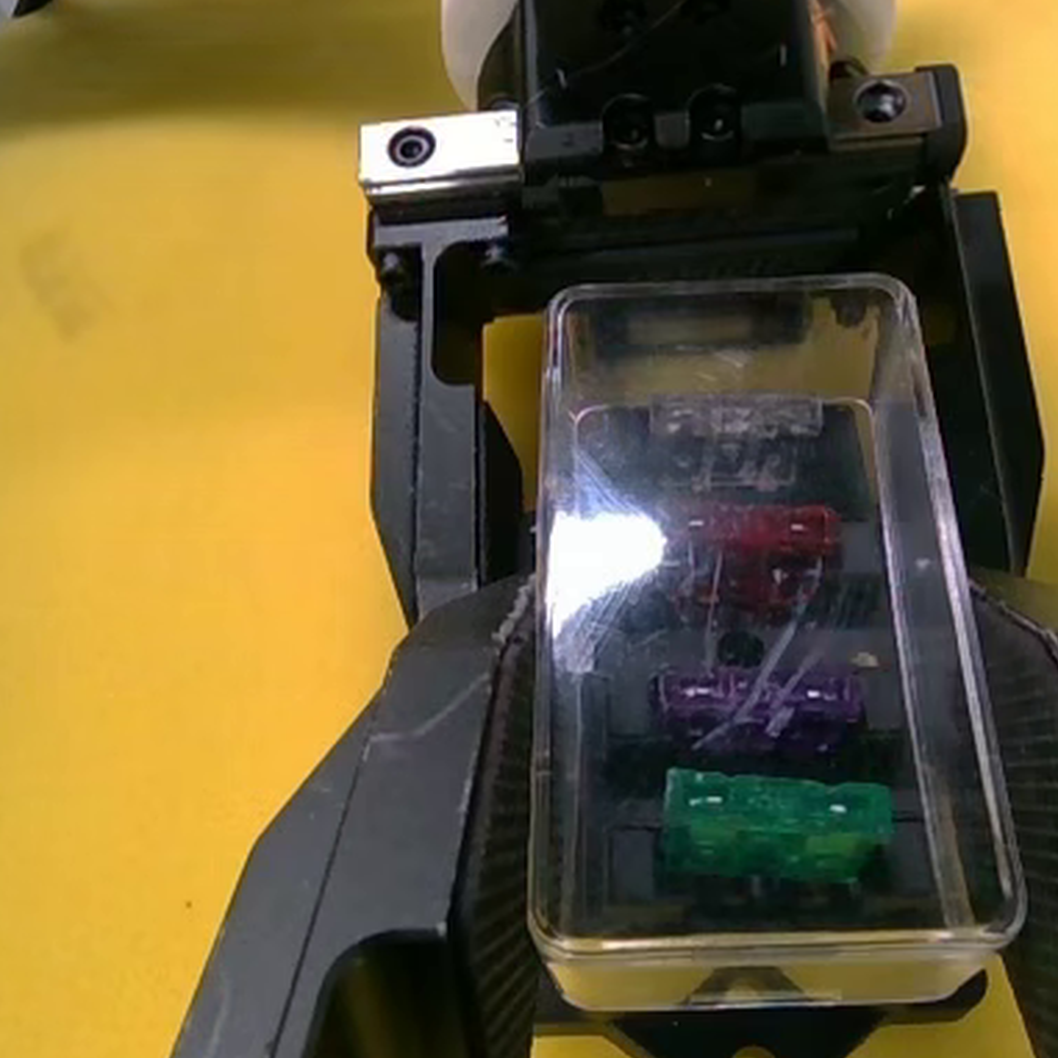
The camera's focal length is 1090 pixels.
Prompt: Suppose the image were accidentally flipped top-to-bottom. On which side of centre would the purple fuse at column 712, row 709 then be, right or left?
Response: right

Prompt: If the wrist turned the camera away from the green fuse at column 731, row 826, would it be turning right or left?
Response: left

